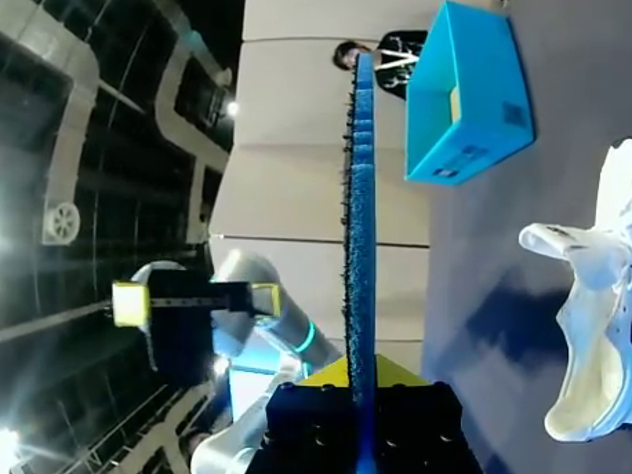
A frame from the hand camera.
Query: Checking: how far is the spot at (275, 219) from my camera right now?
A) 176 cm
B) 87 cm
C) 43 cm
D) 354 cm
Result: A
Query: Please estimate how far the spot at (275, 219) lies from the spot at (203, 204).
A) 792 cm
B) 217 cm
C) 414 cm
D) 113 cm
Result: C
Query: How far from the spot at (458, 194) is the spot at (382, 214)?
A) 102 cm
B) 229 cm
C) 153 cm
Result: A
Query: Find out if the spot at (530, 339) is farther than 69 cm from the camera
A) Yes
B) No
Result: B
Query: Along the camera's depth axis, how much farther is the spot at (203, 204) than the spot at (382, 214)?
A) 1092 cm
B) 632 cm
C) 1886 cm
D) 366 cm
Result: D
